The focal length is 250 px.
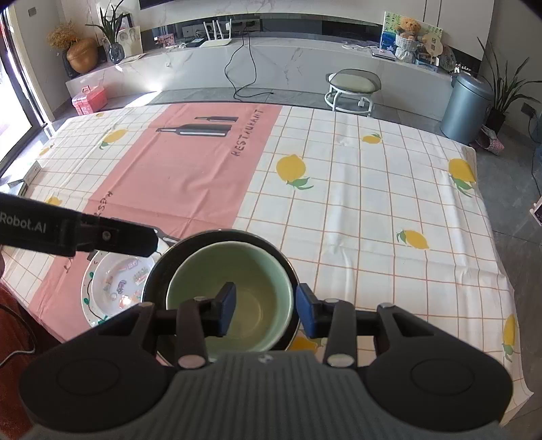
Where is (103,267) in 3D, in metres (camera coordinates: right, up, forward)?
(-0.216, -0.053, 0.284)

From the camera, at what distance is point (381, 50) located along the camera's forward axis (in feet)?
3.784

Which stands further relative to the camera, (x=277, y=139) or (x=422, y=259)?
(x=277, y=139)

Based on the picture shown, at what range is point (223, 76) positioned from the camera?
1.420 m

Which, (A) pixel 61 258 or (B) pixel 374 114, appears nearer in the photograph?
(A) pixel 61 258

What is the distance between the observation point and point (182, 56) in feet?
4.378

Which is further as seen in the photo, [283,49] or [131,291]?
[283,49]

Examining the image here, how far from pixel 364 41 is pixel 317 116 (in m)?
1.386

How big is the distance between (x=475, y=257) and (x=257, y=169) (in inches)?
14.93

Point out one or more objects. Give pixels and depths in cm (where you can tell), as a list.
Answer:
- grey bin (467, 105): 89.8 cm
- stool (352, 88): 107.4 cm
- green bowl (233, 270): 18.9 cm
- pink band (189, 175)
- dark bowl (216, 236): 19.9 cm

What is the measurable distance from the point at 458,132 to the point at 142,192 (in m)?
1.510

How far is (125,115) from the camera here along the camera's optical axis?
57.2cm

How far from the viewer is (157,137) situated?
0.485 meters

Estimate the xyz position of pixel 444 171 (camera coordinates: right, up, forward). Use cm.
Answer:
(34.1, 10.7, 39.2)

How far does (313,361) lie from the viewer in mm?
56

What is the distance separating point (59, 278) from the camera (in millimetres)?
300

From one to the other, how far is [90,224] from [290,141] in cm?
39.3

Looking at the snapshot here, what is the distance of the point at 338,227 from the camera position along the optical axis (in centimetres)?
33.4
